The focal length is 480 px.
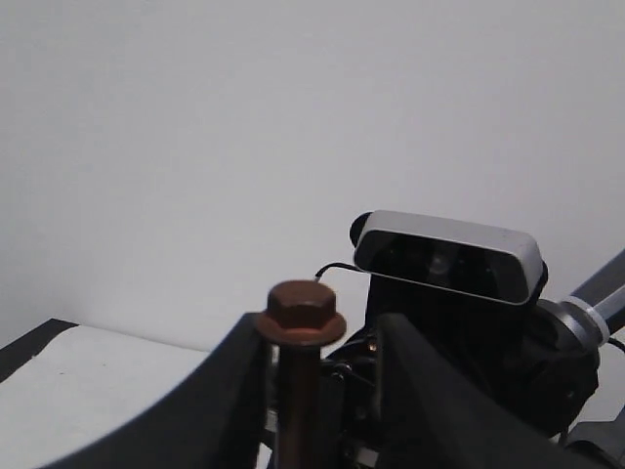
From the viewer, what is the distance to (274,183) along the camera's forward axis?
577mm

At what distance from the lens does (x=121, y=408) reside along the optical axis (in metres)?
0.573

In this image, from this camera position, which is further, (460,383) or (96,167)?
(96,167)

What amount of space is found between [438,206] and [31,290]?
57.1 centimetres

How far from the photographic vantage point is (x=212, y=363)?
9.0 cm

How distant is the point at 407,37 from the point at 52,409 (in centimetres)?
57.7

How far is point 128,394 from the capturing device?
59.4 cm

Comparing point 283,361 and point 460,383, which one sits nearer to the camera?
point 460,383

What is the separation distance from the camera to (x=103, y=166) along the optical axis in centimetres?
60.9

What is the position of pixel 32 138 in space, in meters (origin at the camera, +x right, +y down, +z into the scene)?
(-0.353, -0.095, 0.613)

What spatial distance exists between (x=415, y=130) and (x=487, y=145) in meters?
0.078

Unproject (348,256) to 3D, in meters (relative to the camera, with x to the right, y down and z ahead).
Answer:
(0.043, 0.053, 0.590)

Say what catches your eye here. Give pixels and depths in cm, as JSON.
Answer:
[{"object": "rust-brown hex bolt", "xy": [304, 315], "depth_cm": 10.5}]

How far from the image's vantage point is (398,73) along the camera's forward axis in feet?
1.684

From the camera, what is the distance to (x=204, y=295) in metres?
0.644

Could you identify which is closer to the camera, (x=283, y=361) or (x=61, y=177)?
(x=283, y=361)

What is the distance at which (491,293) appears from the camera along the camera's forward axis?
0.655 feet

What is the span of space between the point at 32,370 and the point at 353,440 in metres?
0.569
